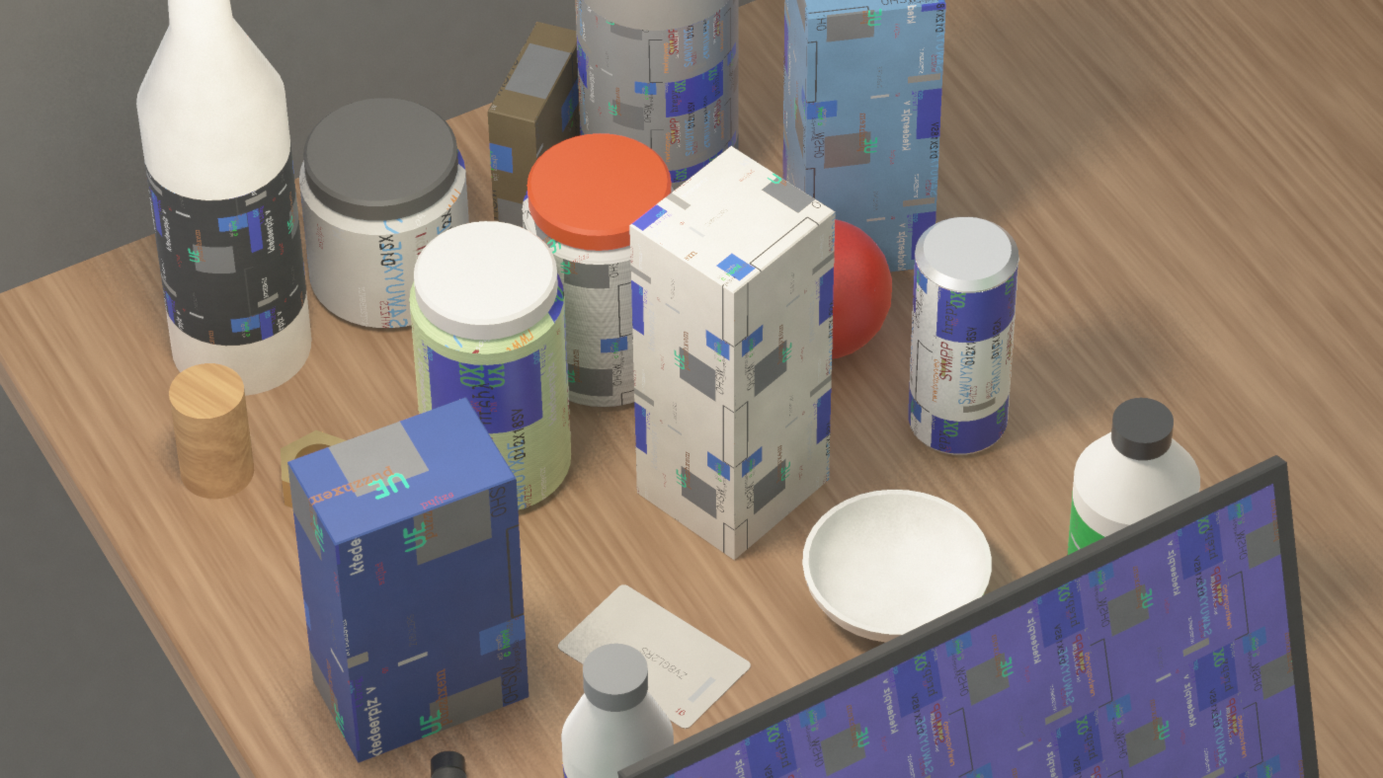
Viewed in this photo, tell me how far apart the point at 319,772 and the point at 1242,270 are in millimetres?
597

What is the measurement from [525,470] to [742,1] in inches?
23.07

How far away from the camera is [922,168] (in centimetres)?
235.0

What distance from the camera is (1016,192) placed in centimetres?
244.8

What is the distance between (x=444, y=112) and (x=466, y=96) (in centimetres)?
1.7

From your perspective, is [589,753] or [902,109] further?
[902,109]

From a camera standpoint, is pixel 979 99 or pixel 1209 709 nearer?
pixel 1209 709

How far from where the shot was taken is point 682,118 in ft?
7.758

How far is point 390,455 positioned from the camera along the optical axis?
209.3cm

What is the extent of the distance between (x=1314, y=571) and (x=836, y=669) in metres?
0.411

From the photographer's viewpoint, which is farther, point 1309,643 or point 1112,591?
point 1309,643

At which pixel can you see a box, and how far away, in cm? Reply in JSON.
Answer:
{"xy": [866, 114], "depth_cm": 231.3}

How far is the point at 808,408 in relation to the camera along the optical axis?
7.362 ft

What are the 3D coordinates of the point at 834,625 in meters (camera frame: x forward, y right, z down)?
(2.240, 0.073, 0.121)

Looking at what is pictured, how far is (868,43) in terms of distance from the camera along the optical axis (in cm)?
227.5

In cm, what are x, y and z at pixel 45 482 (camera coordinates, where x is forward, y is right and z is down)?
(273.4, -40.4, 5.8)

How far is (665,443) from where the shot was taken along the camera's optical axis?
2.250 meters

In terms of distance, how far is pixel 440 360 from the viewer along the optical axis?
220.9 centimetres
